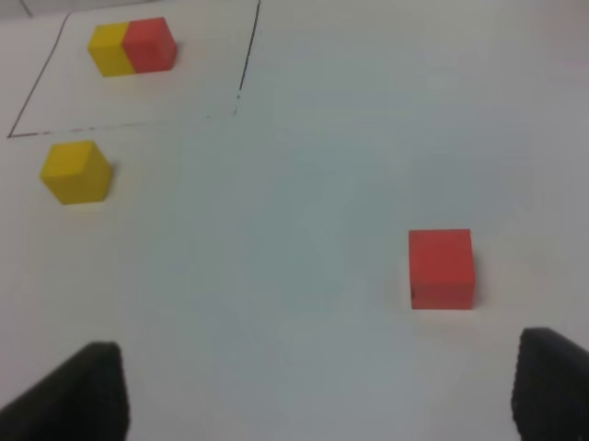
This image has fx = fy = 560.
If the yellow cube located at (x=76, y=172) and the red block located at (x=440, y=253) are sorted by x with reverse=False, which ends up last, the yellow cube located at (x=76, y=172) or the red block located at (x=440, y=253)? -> the red block
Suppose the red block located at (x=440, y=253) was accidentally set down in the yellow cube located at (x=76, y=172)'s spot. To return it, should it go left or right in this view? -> right
